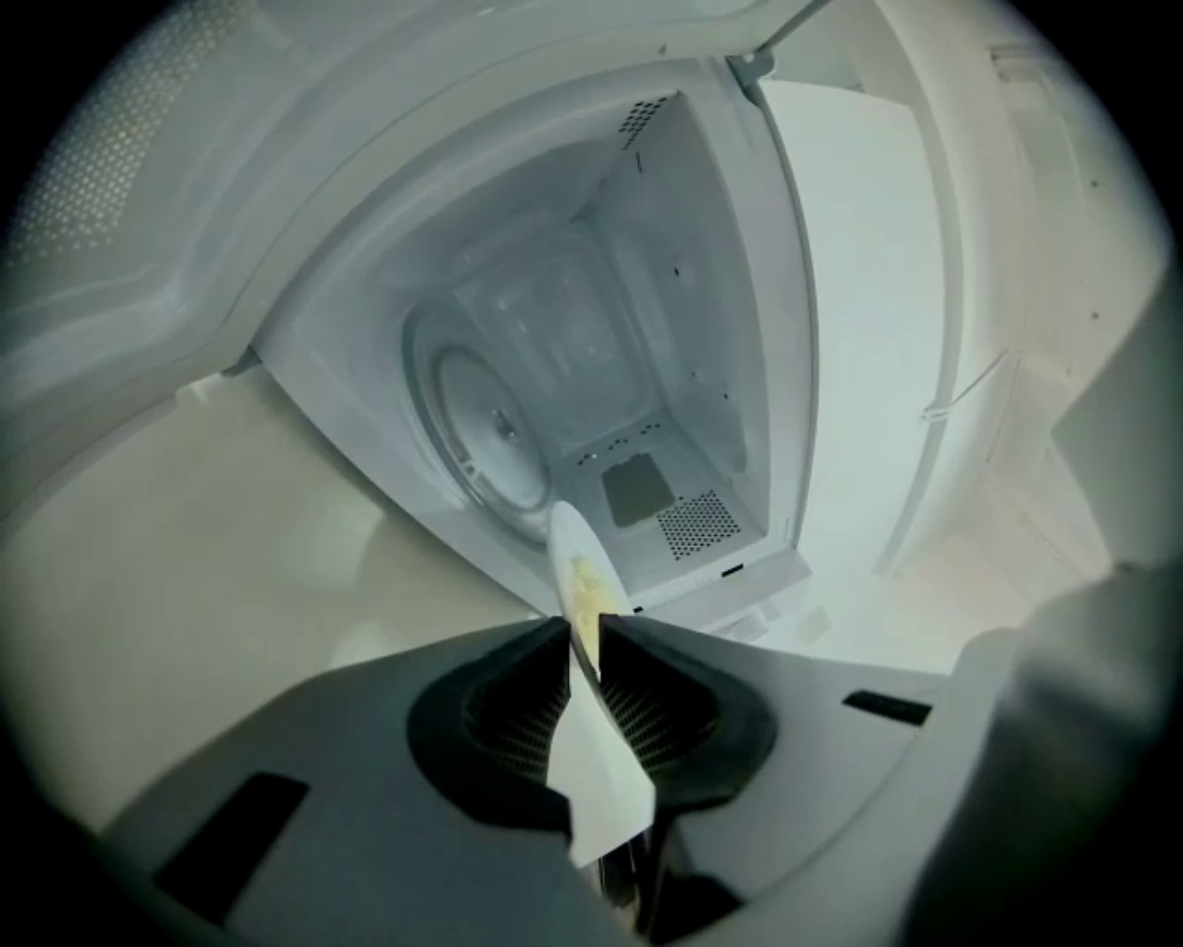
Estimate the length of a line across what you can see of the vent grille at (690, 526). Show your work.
Actual size ~ 6.5 cm
Edge pixels: (666, 537), (727, 510)
Apparent size = sqrt((727 - 666)**2 + (537 - 510)**2) = 67 px
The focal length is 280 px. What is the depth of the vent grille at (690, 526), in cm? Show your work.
Distance = focal length * actual size / apparent size = 280 * 6.5 / 67 = 27.2 cm
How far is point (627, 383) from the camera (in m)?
0.383
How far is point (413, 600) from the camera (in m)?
0.146
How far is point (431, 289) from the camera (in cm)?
20.6
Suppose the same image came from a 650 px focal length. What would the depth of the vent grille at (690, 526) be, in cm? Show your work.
Distance = focal length * actual size / apparent size = 650 * 6.5 / 67 = 63.1 cm
